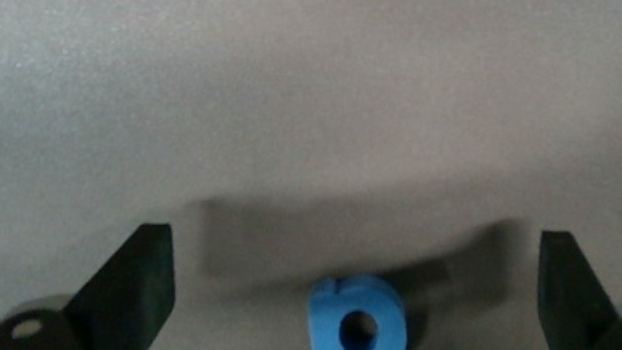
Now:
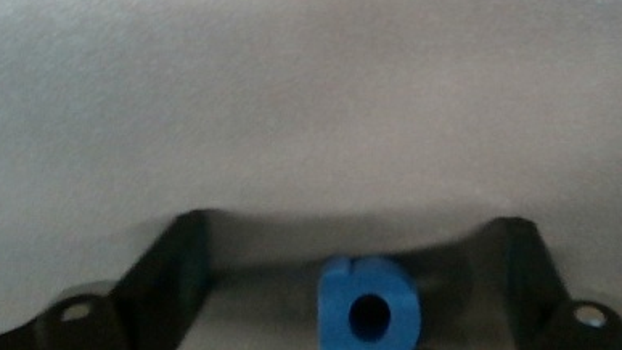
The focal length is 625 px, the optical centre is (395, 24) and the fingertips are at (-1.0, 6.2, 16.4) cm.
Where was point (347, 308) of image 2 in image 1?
[336, 325]
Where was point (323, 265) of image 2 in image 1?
[311, 286]
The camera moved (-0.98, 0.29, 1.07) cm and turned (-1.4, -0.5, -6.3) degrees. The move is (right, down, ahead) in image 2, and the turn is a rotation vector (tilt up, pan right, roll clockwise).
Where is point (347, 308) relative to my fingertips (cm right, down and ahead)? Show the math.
In image 1: (336, 325)
Lens distortion: small
Without the rotation = (336, 325) rotated by (1.4, 0.5, 6.3) degrees = (311, 298)
Parallax in x = 311 − 347 = -36 px
Pixels from centre = 311 − 395 = -84 px
Depth = (focal length × move right − pixels from centre × move ahead) / parallax = (625 × (-0.98) − (-84) × 1.07) / (-36) = (-612.5 − (-89.88)) / (-36) = -522.62 / (-36) = 14.5 cm
Right of the camera = (x − centre x) × depth / focal length = (347 − 395) × 14.5 / 625 = -1.1 cm
Down from the camera = (y − centre y) × depth / focal length = (308 − 24) × 14.5 / 625 = 6.6 cm
From the fingertips = (right, down, depth) − fingertips = (-1.1, 6.6, 14.5) − (-1.0, 6.2, 16.4) = (-0.1, 0.4, -1.9) cm
Between the fingers? yes
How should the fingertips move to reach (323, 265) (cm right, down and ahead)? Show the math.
In image 1: (311, 286)
Lens distortion: small
Without the rotation = (311, 286) rotated by (1.4, 0.5, 6.3) degrees = (290, 258)
Parallax in x = 290 − 323 = -33 px
Pixels from centre = 290 − 395 = -105 px
Depth = (focal length × move right − pixels from centre × move ahead) / parallax = (625 × (-0.98) − (-105) × 1.07) / (-33) = (-612.5 − (-112.35)) / (-33) = -500.15 / (-33) = 15.2 cm
Right of the camera = (x − centre x) × depth / focal length = (323 − 395) × 15.2 / 625 = -1.8 cm
Down from the camera = (y − centre y) × depth / focal length = (265 − 24) × 15.2 / 625 = 5.9 cm
From the fingertips = (right, down, depth) − fingertips = (-1.8, 5.9, 15.2) − (-1.0, 6.2, 16.4) = (-0.8, -0.3, -1.2) cm
Between the fingers? yes
